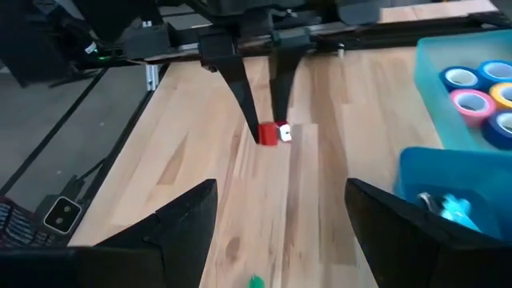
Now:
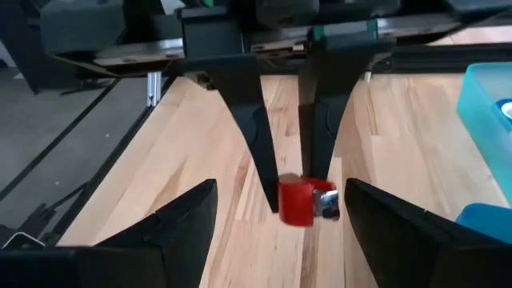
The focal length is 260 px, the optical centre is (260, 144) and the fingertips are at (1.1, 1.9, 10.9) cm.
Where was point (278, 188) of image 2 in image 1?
[258, 127]
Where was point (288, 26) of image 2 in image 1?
[259, 35]
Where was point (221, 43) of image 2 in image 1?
[221, 48]
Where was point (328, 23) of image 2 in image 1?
[284, 29]
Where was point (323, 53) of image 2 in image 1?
[281, 49]
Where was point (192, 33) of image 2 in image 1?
[205, 42]
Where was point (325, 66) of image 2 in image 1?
[280, 56]
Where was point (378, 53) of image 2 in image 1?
[308, 49]
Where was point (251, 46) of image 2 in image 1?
[238, 46]
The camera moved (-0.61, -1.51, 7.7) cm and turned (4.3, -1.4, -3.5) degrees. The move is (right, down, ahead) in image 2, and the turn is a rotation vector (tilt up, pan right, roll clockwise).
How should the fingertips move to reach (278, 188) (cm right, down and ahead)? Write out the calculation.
In image 1: (258, 127)
Lens distortion: small
With the camera's turn undone = (258, 127) rotated by (-4.3, 1.4, 3.5) degrees = (265, 147)
Shift in y = 147 − 188 = -41 px
Pixels from centre = 147 − 144 = 3 px
Depth = (focal length × move down − pixels from centre × move ahead) ÷ shift = (260 × (-1.51) − 3 × 7.7) ÷ (-41) = (-392.6 − 23.1) ÷ (-41) = -415.7 ÷ (-41) = 10.1 cm
Right of the camera = (x − centre x) × depth ÷ focal length = (278 − 260) × 10.1 ÷ 260 = 0.7 cm
Down from the camera = (y − centre y) × depth ÷ focal length = (188 − 144) × 10.1 ÷ 260 = 1.7 cm
Offset = (right, down, depth) − fingertips = (0.7, 1.7, 10.1) − (1.1, 1.9, 10.9) = (-0.4, -0.2, -0.8) cm
Would closing now pinch that exact spot? yes
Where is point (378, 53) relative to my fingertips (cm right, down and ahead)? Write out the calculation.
In image 1: (308, 49)
Lens distortion: small
With the camera's turn undone = (308, 49) rotated by (-4.3, 1.4, 3.5) degrees = (318, 73)
Shift in x = 318 − 378 = -60 px
Pixels from centre = 318 − 260 = 58 px
Depth = (focal length × move right − pixels from centre × move ahead) ÷ shift = (260 × (-0.61) − 58 × 7.7) ÷ (-60) = (-158.6 − 446.6) ÷ (-60) = -605.2 ÷ (-60) = 10.1 cm
Right of the camera = (x − centre x) × depth ÷ focal length = (378 − 260) × 10.1 ÷ 260 = 4.6 cm
Down from the camera = (y − centre y) × depth ÷ focal length = (53 − 144) × 10.1 ÷ 260 = -3.5 cm
Offset = (right, down, depth) − fingertips = (4.6, -3.5, 10.1) − (1.1, 1.9, 10.9) = (3.5, -5.4, -0.8) cm
Would closing now pinch that exact spot? no
